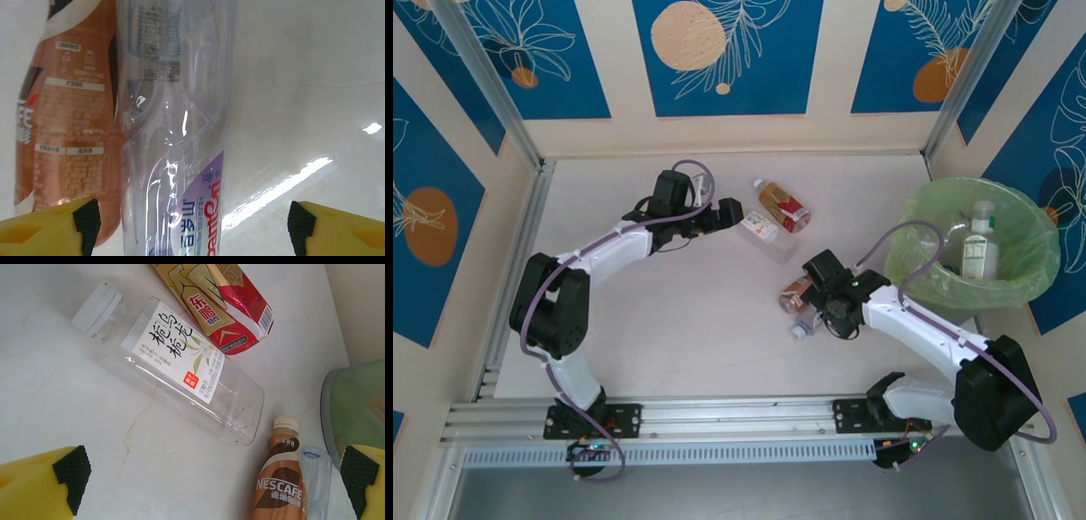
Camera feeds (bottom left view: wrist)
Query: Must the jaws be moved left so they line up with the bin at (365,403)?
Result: No
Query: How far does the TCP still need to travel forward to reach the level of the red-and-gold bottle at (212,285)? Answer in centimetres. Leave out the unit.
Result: 18.2
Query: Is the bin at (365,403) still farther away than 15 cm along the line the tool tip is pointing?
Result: Yes
